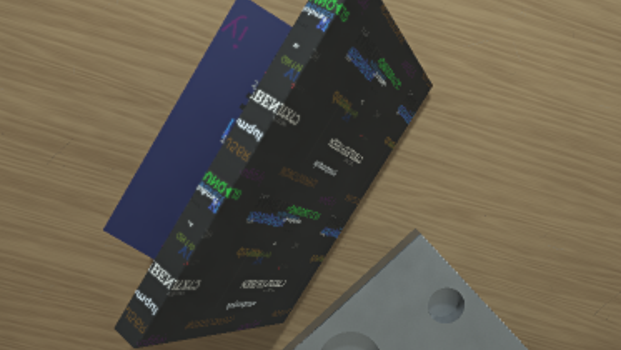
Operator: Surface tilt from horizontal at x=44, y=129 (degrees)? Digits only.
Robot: 0
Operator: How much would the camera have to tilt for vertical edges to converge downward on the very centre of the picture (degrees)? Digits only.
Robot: 6
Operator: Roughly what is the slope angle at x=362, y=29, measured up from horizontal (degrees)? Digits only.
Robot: 60
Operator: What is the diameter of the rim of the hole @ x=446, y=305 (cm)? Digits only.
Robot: 2.2
